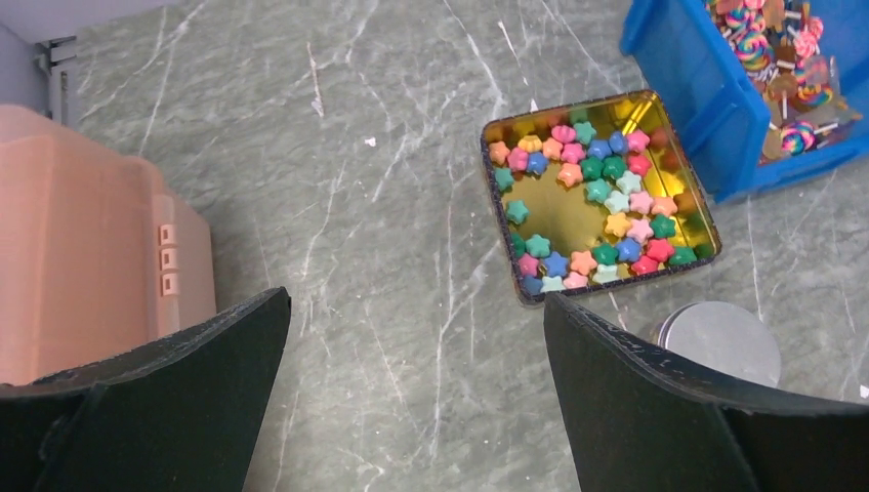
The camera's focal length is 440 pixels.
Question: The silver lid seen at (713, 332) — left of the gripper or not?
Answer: No

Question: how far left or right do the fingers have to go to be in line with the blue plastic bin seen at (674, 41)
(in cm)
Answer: 22.4 cm to the right

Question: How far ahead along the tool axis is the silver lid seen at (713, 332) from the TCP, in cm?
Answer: 8.1 cm

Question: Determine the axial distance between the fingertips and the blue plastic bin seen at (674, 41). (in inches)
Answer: 12.7 in

